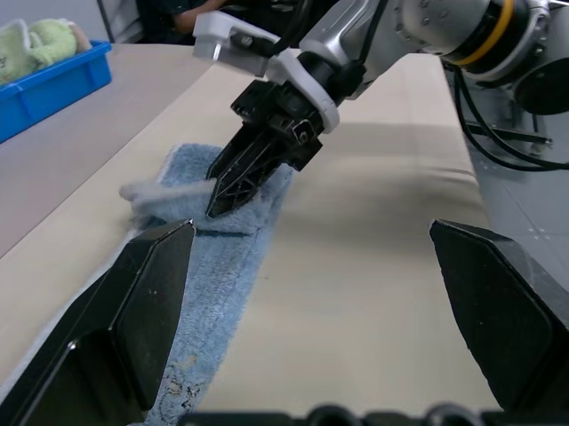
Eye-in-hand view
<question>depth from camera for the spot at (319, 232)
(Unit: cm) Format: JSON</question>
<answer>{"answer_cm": 29.1}</answer>
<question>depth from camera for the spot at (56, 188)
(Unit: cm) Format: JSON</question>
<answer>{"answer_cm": 36.0}</answer>
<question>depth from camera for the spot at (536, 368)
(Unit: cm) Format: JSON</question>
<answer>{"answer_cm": 6.2}</answer>
